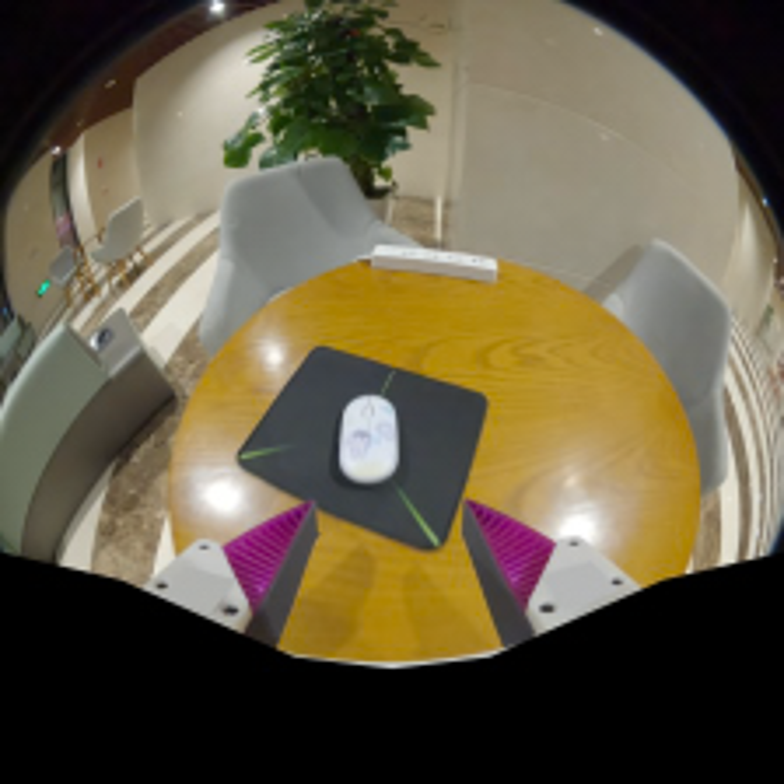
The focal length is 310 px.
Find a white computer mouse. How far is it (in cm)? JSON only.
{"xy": [369, 428], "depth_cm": 31.5}
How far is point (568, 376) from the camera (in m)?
0.399
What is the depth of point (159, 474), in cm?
102.3
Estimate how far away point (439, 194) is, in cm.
323.2
